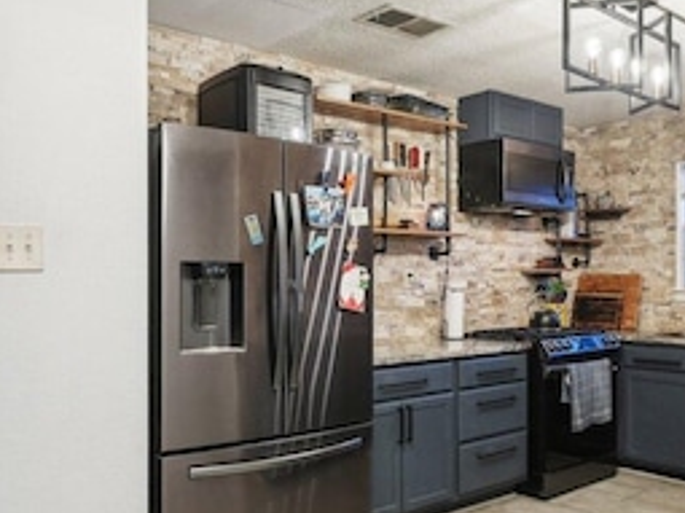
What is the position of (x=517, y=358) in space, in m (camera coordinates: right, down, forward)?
(1.05, 0.62, 4.20)

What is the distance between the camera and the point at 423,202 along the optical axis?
4709 mm

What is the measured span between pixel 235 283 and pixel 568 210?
324 cm

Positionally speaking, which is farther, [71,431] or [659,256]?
[659,256]

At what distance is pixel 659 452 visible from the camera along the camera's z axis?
4.45m

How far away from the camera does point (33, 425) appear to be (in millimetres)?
2098

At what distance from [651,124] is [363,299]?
11.3 ft

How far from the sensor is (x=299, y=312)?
9.17 ft

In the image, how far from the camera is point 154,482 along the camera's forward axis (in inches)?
99.3

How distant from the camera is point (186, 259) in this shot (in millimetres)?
2560

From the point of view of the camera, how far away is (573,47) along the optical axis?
3.91 m

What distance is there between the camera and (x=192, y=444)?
255cm

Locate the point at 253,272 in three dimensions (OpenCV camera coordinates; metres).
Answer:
(-0.32, 0.07, 2.70)

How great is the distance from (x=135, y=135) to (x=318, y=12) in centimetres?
151

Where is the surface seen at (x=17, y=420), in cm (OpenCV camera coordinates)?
(-91, 47, 207)

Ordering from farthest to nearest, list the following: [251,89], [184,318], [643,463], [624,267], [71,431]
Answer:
[624,267] > [643,463] > [251,89] > [184,318] > [71,431]

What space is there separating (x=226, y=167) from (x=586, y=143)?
4.00 metres

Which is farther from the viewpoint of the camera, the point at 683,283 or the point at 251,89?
the point at 683,283

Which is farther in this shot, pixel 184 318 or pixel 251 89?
pixel 251 89

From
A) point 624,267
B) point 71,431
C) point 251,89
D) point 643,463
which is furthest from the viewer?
point 624,267

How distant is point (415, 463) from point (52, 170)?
2.36 meters

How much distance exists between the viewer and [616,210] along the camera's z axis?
17.6ft

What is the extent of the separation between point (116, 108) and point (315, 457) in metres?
1.49
